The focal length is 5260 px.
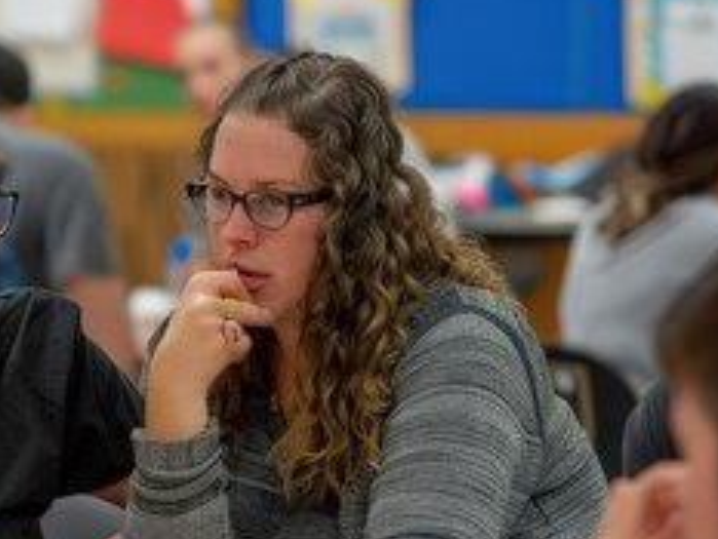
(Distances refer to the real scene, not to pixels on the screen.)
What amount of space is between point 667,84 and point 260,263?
11136 mm

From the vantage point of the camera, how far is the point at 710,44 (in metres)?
16.5

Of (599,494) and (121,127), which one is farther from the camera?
(121,127)

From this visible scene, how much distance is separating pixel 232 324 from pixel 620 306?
5.32 m

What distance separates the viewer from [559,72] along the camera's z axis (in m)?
16.6

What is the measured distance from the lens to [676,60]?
16537 millimetres

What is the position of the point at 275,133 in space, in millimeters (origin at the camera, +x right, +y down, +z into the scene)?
(-88, -143, 5541)

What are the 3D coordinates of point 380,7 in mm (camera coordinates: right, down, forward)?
(69, -837, 16853)

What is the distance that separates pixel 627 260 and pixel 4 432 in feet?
16.5

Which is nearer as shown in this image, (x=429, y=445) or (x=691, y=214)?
(x=429, y=445)

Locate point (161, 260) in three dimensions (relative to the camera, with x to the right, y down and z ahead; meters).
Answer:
(-0.63, -0.03, 16.76)

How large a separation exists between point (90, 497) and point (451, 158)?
34.9 ft

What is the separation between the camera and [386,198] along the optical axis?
5.56 meters

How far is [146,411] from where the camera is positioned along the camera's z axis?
17.7 feet

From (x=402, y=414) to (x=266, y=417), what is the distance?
29 cm

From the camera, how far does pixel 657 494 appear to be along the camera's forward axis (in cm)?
354

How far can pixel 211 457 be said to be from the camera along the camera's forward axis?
17.5ft

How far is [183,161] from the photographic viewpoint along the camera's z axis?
16.6m

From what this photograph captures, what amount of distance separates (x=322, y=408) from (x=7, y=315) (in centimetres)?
57

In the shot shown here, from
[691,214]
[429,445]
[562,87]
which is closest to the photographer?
[429,445]

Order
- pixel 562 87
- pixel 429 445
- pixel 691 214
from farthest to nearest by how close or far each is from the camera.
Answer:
pixel 562 87
pixel 691 214
pixel 429 445

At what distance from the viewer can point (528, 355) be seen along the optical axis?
18.1 ft

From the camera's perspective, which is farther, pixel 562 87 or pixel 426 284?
pixel 562 87
